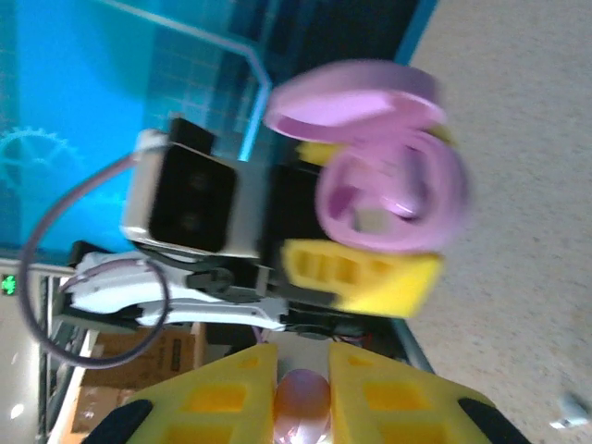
<question>How much more remote from the camera is the spot at (91, 164) than the spot at (324, 384)? I need it in centimeters. Leave out the unit.</question>
<answer>59</answer>
<question>Could you estimate how far the spot at (29, 42) is from the camera? I need it in centimeters. Leave out the unit.</question>
<answer>56</answer>
<question>What's the length of the vector from the spot at (315, 416) to the spot at (29, 42)? I need it in centimeters. Leave out the unit.</question>
<answer>71</answer>
<question>How do the spot at (87, 17) and the spot at (304, 253) compare, which is closer to the camera?</question>
<answer>spot at (304, 253)</answer>
<question>Find the distance between the spot at (304, 253) and the spot at (324, 384). I need it in centimeters. Leave out the unit.</question>
<answer>7</answer>
<question>What's the distance from my viewpoint to the spot at (55, 32)? I need it in centimeters. Leave out the unit.</question>
<answer>56</answer>
